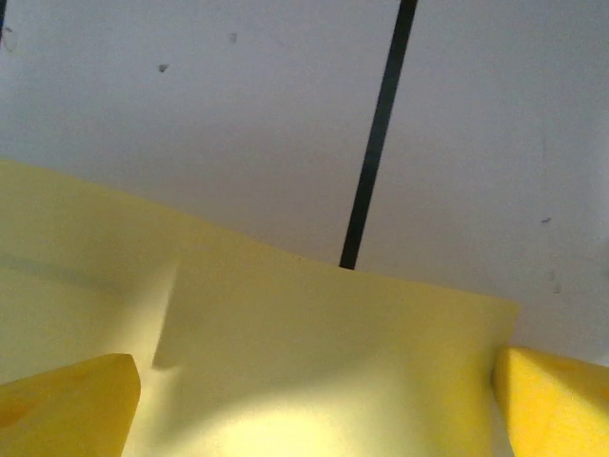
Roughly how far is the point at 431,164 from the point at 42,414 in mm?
94

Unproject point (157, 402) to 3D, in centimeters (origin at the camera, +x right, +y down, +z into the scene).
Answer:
(-3.9, 4.5, 9.9)

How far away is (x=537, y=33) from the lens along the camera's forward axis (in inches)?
3.44

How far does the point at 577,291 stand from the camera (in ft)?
0.299

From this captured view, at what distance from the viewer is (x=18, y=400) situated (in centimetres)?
7.2

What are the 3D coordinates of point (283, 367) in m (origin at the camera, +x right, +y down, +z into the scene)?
(-0.005, 0.035, 0.096)

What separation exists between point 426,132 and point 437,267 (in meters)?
0.033

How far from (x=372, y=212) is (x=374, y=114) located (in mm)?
24

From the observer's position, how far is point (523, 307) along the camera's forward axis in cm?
9.2

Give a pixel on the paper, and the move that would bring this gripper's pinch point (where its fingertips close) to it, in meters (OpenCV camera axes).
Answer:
[315,362], offset (0.001, -0.001, 0.002)

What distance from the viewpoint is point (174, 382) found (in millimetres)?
98

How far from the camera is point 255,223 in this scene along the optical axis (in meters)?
0.094

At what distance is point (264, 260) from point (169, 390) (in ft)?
0.141

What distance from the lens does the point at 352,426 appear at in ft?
0.313

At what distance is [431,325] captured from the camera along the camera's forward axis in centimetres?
9.3
